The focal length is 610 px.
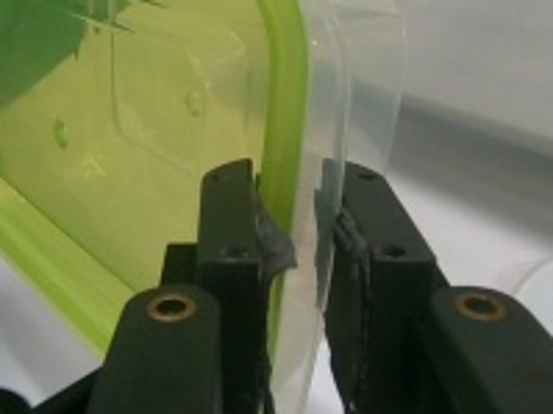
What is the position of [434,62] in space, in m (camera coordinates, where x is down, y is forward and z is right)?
(-0.081, 0.339, 0.088)

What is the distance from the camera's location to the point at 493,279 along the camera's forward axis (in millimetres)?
268

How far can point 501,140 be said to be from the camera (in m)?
0.305

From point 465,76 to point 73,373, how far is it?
254mm

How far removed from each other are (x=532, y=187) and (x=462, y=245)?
45mm

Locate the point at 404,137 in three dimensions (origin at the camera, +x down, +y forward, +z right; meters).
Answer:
(-0.038, 0.331, 0.069)

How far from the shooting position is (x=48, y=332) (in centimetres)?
31.9

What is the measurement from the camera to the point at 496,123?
0.990 feet

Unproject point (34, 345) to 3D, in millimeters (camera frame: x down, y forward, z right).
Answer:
(74, 316, -128)

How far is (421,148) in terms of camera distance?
323 mm

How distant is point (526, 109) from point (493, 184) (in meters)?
0.041

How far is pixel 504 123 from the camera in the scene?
0.981 feet

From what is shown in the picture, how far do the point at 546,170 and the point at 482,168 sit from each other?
1.12 inches

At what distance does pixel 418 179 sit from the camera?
31.1 centimetres

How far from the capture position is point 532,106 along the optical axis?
0.300 meters

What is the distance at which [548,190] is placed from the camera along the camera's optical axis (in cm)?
28.6
